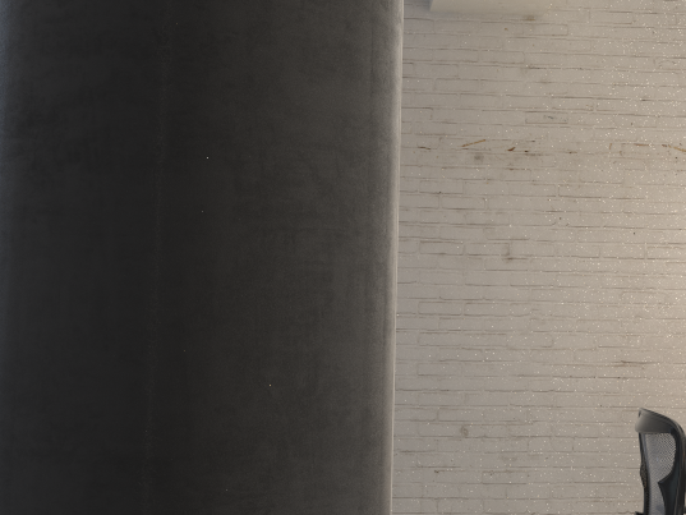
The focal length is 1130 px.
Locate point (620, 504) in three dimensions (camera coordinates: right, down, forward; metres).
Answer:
(1.40, 1.24, 5.68)

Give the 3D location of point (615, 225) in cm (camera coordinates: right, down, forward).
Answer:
(140, -16, 574)

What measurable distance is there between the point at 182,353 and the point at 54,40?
0.37 meters

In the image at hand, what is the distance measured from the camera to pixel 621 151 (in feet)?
18.9

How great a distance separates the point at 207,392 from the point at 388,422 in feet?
0.92

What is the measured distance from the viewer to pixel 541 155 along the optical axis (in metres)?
5.75

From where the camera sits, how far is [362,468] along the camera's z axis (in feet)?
4.31

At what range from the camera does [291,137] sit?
1245 mm

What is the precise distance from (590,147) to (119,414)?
191 inches

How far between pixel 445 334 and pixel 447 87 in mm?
1260

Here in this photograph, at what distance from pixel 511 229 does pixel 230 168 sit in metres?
4.62

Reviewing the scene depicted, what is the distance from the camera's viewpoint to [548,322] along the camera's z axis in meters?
5.72

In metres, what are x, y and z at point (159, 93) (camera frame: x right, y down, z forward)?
(-0.19, -0.17, 1.21)

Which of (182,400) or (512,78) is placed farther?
(512,78)

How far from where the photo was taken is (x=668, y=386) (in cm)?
570

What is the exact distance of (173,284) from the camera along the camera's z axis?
1202 mm

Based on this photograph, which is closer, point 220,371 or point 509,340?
point 220,371

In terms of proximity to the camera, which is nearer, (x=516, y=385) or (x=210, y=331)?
(x=210, y=331)

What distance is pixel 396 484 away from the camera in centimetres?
568

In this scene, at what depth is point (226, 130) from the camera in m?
1.22

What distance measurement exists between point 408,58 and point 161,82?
4.67 metres
